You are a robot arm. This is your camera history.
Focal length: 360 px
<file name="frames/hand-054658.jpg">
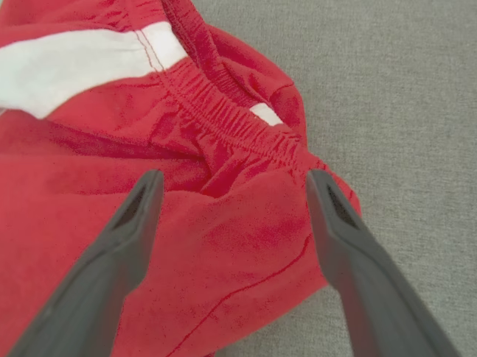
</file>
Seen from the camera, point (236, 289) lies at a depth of 142 mm.
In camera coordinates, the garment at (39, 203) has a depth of 124 mm.
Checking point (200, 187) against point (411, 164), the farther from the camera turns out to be point (411, 164).
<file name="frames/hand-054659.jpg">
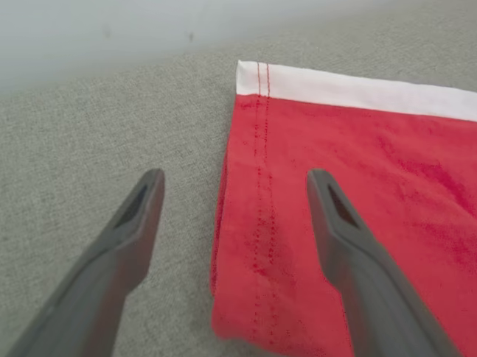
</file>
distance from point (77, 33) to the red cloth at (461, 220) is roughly 326 mm
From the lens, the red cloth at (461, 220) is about 146 mm away.
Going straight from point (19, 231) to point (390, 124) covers 171 mm.
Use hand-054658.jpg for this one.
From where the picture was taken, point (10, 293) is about 121 mm away.
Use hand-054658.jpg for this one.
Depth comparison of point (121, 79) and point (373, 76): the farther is point (373, 76).
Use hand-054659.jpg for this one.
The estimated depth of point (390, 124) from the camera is 181 mm.
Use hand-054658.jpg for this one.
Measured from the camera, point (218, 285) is 140 mm away.
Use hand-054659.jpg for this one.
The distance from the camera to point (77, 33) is 314 mm.
